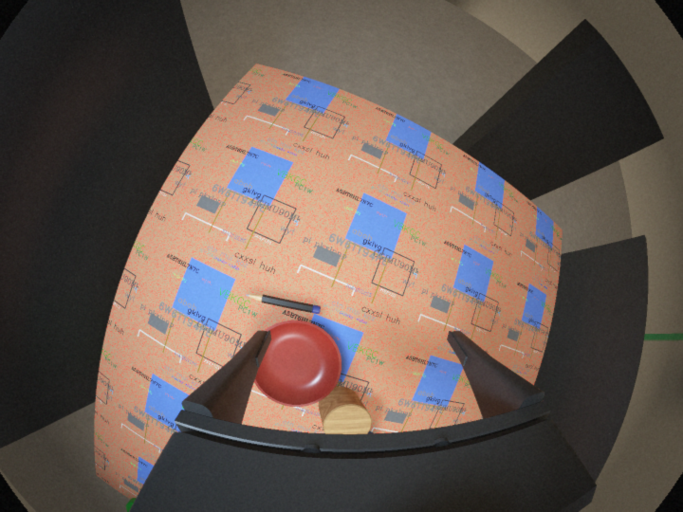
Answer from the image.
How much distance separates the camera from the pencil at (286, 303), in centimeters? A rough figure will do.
28 cm.
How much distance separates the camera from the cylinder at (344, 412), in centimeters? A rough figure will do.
23 cm.
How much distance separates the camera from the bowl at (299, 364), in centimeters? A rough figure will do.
28 cm.
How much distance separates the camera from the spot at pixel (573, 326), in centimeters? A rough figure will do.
40 cm.
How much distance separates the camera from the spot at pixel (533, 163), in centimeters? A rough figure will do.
97 cm.
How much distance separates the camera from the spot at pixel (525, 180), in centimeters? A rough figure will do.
111 cm.
